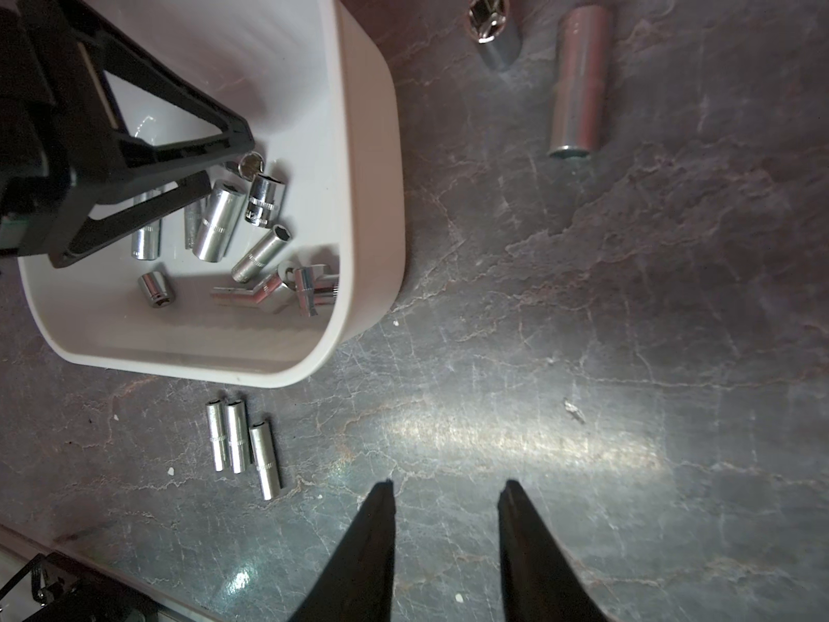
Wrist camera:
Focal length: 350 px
1. Suppose one were moved onto the camera's line of sight to the other, both keeping their distances. Which of the long socket near x=235, y=409 or the longer silver socket near x=587, y=22 would be blocked?
Options: the longer silver socket | the long socket
the long socket
2. Treating the picture as a map oriented with south at the top, which is further south: the thin socket near x=273, y=242 or the longer silver socket near x=587, y=22?
Options: the thin socket | the longer silver socket
the longer silver socket
3. If the two objects switched spots, which would shift right in the camera's view, the longer silver socket near x=587, y=22 or the thin socket near x=273, y=242?
Options: the thin socket | the longer silver socket
the thin socket
4. Should the operator aim the camera further right or left to frame the long socket near x=235, y=409 in the middle?
Options: right | left
left
5. Claim one: the longer silver socket near x=587, y=22 sits left of the thin socket near x=273, y=242. Claim two: the longer silver socket near x=587, y=22 sits right of the thin socket near x=273, y=242. Which claim is true, the first claim or the second claim?
Options: the second claim | the first claim
the second claim
6. If this photo were flipped vertically, which side would the short shiny socket near x=266, y=193 be on, left or right?
Options: left | right
left
